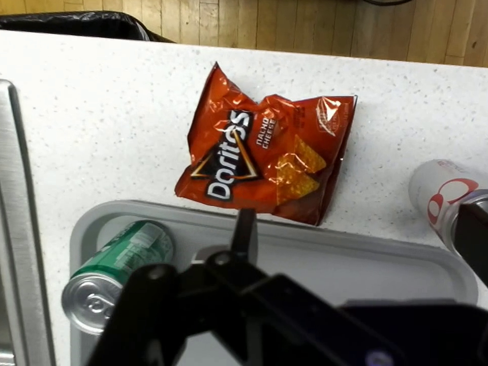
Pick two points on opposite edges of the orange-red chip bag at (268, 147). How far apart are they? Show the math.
Actual span ≈ 13.2 cm
Endpoints: (190, 128), (339, 165)
Apparent span = √((339 - 190)² + (165 - 128)²) = 154 px
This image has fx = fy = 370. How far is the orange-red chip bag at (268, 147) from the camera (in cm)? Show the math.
Depth = focal length × actual span / apparent span = 370 × 13.2 / 154 = 31.7 cm
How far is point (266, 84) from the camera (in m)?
0.338
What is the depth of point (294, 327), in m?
0.082
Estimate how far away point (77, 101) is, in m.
0.344
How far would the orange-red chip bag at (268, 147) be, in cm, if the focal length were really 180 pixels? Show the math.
Depth = focal length × actual span / apparent span = 180 × 13.2 / 154 = 15.4 cm
